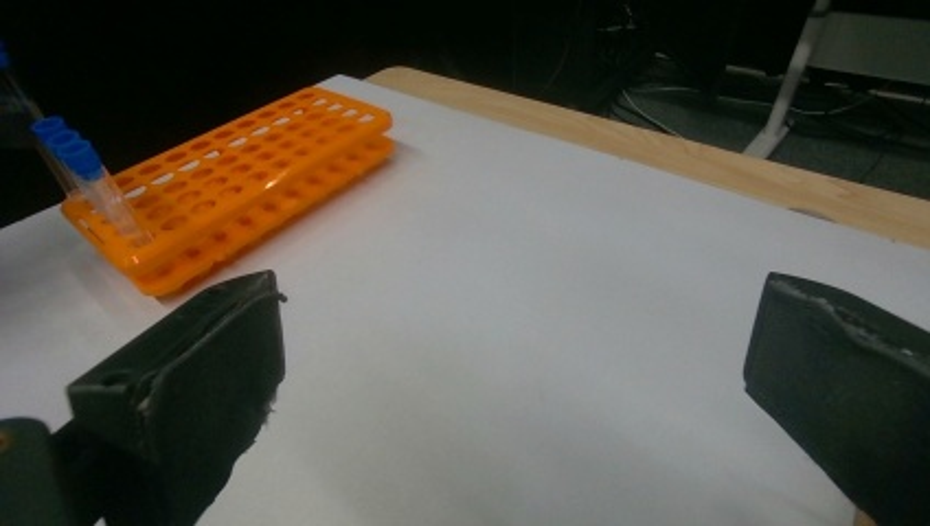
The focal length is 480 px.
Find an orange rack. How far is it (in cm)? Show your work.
Pixel: (213, 191)
Edges: (104, 254), (380, 110)
Apparent span = sqrt((380 - 104)^2 + (254 - 110)^2) = 311 px
Physical span ≈ 23.8 cm
Distance = focal length * physical span / apparent span = 480 * 23.8 / 311 = 36.7 cm
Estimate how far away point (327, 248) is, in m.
0.369
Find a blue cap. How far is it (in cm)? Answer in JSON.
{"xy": [80, 156], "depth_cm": 26.5}
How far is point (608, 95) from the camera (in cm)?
174.5
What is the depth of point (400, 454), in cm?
24.4
